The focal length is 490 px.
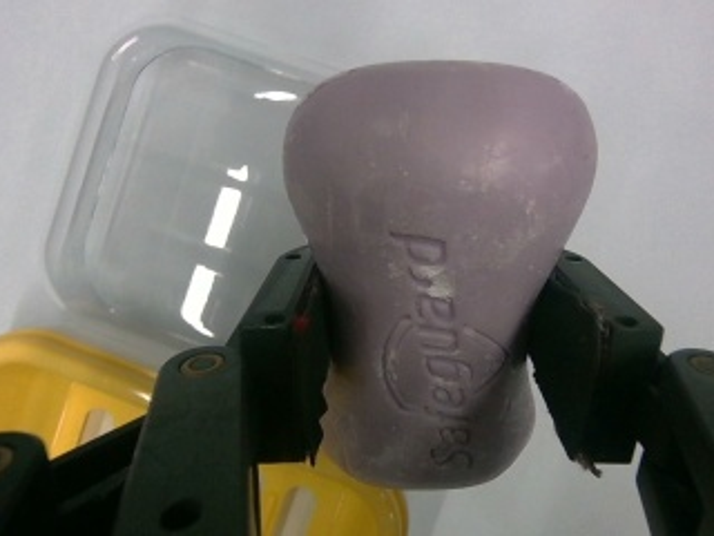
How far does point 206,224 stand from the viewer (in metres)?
0.16

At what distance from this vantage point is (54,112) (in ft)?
0.55

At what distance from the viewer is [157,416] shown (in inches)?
2.43

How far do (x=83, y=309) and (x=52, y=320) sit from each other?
0.01 meters

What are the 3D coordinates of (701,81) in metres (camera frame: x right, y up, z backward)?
(0.107, 0.058, -0.144)

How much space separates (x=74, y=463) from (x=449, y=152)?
0.217 feet

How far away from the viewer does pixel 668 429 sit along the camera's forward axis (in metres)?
0.07

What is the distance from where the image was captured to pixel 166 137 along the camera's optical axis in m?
0.16

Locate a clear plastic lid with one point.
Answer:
[161,219]

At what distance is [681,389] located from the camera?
6.2 centimetres

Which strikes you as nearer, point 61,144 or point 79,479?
point 79,479

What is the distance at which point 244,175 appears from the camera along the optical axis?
0.16 m

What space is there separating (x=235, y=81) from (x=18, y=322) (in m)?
0.11

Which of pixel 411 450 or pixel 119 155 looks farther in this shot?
pixel 119 155

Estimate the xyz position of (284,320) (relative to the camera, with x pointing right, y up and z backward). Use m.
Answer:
(-0.011, -0.008, -0.074)

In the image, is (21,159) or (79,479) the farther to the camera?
(21,159)

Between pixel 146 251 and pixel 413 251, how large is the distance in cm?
12.1

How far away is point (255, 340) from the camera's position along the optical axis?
72 millimetres

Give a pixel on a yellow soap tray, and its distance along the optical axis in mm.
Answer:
(21, 391), 149 mm
